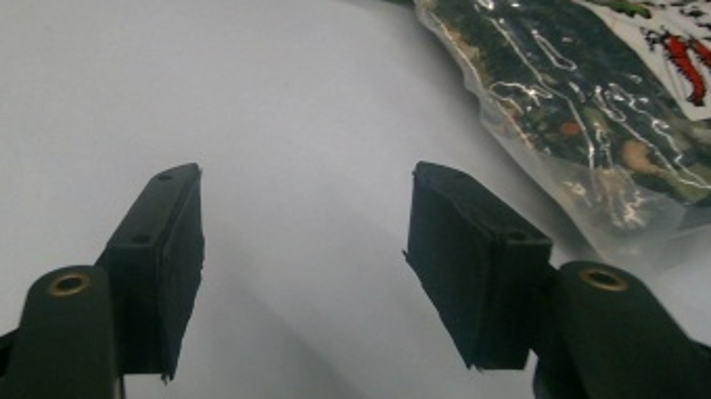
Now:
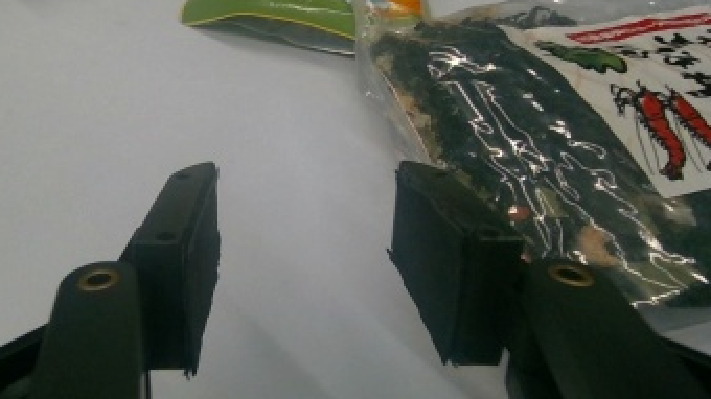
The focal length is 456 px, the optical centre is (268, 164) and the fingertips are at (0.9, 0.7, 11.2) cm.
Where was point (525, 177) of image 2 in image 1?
[574, 98]
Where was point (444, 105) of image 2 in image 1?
[492, 39]
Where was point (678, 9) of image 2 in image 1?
out of view
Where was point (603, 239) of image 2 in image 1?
[644, 150]
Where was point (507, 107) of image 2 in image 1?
[552, 40]
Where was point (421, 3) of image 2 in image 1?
out of view
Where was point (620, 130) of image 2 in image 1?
[651, 64]
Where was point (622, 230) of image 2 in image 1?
[661, 144]
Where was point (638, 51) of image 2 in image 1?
[656, 3]
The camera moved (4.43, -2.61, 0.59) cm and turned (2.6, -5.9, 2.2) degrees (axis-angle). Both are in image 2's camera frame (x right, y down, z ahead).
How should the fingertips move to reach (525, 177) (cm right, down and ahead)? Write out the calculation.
Match in image 1: (574, 98)
Lens distortion: small
Corrected for the turn = (574, 98) rotated by (-2.6, 5.9, -2.2) degrees = (642, 101)
Parallax in x = 642 − 525 = 117 px
Pixels from centre = 642 − 268 = 374 px
Depth = (focal length × move right − pixels from centre × move ahead) ÷ parallax = (456 × 4.43 − 374 × 0.59) ÷ 117 = (2020.08 − 220.66) ÷ 117 = 1799.42 ÷ 117 = 15.4 cm
Right of the camera = (x − centre x) × depth ÷ focal length = (525 − 268) × 15.4 ÷ 456 = 8.7 cm
Down from the camera = (y − centre y) × depth ÷ focal length = (177 − 164) × 15.4 ÷ 456 = 0.4 cm
From the fingertips = (right, down, depth) − fingertips = (8.7, 0.4, 15.4) − (0.9, 0.7, 11.2) = (7.8, -0.3, 4.2) cm
Between the fingers? no
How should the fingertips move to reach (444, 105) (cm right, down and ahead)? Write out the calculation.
Match in image 1: (492, 39)
Lens distortion: small
Corrected for the turn = (492, 39) rotated by (-2.6, 5.9, -2.2) degrees = (545, 45)
Parallax in x = 545 − 444 = 101 px
Pixels from centre = 545 − 268 = 277 px
Depth = (focal length × move right − pixels from centre × move ahead) ÷ parallax = (456 × 4.43 − 277 × 0.59) ÷ 101 = (2020.08 − 163.43) ÷ 101 = 1856.65 ÷ 101 = 18.4 cm
Right of the camera = (x − centre x) × depth ÷ focal length = (444 − 268) × 18.4 ÷ 456 = 7.1 cm
Down from the camera = (y − centre y) × depth ÷ focal length = (105 − 164) × 18.4 ÷ 456 = -2.4 cm
From the fingertips = (right, down, depth) − fingertips = (7.1, -2.4, 18.4) − (0.9, 0.7, 11.2) = (6.2, -3.1, 7.2) cm
Between the fingers? no
